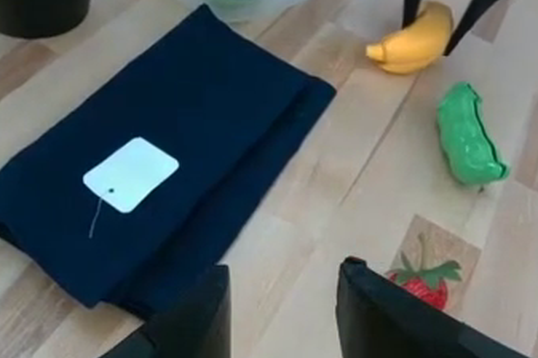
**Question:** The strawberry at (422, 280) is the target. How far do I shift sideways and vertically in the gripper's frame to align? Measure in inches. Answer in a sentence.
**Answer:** In the gripper's frame, pointing the fingers straight at the strawberry at (422, 280) calls for a shift of 3.5 in to the right and 3.1 in down.

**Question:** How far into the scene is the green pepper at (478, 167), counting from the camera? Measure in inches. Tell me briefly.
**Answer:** Roughly 13.0 in.

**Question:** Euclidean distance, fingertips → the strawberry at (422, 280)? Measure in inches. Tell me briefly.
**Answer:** 7.3 in from the fingertips.

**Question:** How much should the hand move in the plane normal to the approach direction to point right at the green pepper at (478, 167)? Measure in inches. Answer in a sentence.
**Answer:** The alignment correction needed for the green pepper at (478, 167) in the gripper's own frame is 5.7 in to the right and 1.6 in down.

